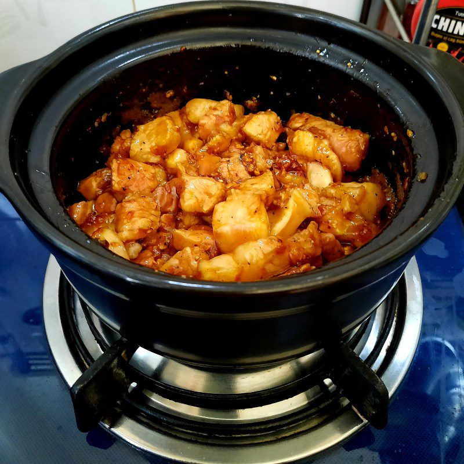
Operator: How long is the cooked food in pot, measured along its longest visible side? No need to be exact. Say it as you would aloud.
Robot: sixteen centimetres
